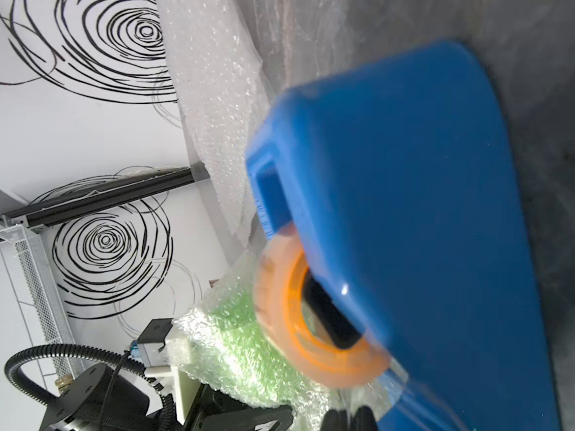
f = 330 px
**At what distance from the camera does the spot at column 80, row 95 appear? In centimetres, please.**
It's roughly 66.7 cm from the lens.

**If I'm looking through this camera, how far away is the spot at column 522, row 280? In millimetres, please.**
Close to 69 mm.

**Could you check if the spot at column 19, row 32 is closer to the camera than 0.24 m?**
No.

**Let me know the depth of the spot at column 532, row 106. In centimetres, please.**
Approximately 6.3 cm.

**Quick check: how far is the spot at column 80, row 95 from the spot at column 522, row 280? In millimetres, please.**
Just about 751 mm.

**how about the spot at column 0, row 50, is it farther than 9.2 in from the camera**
Yes.

